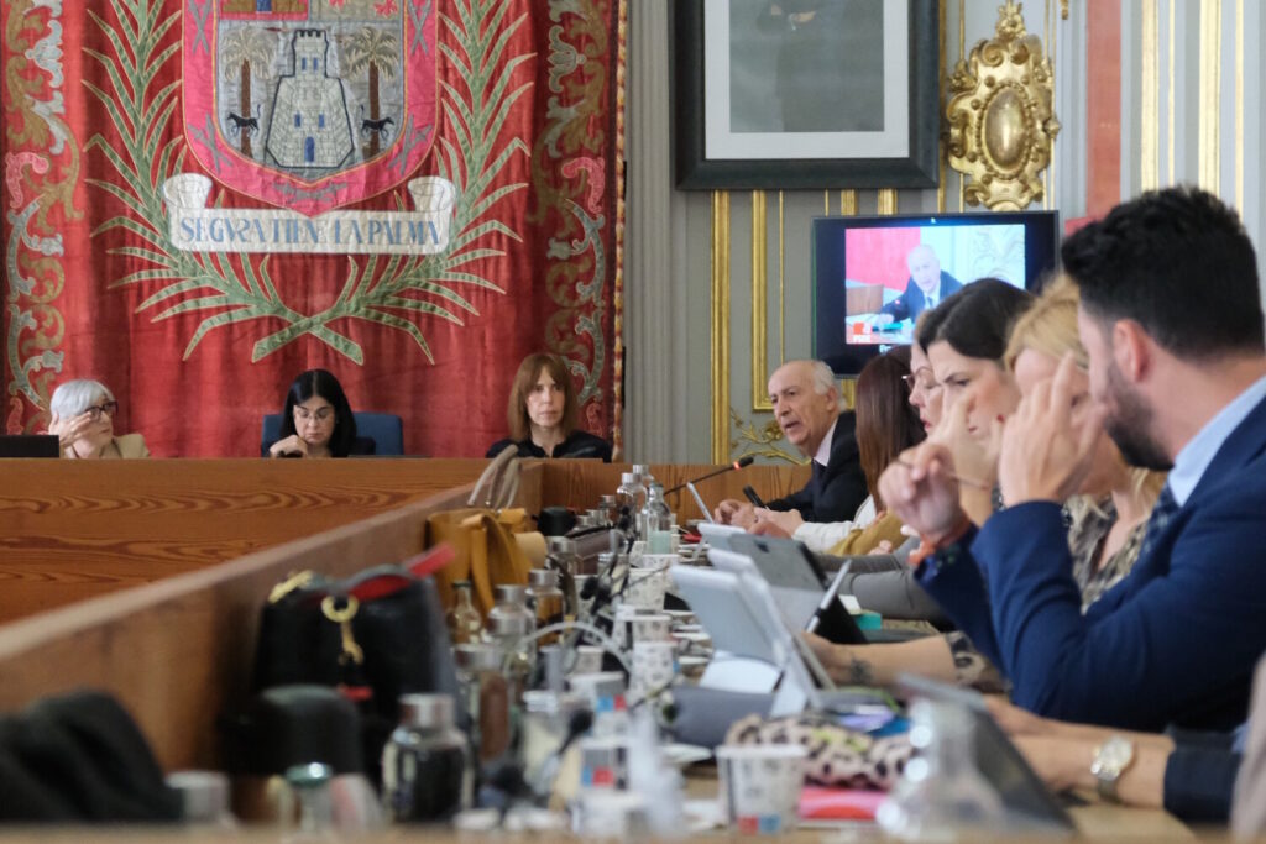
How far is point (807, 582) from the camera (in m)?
4.978
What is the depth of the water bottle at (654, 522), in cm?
660.0
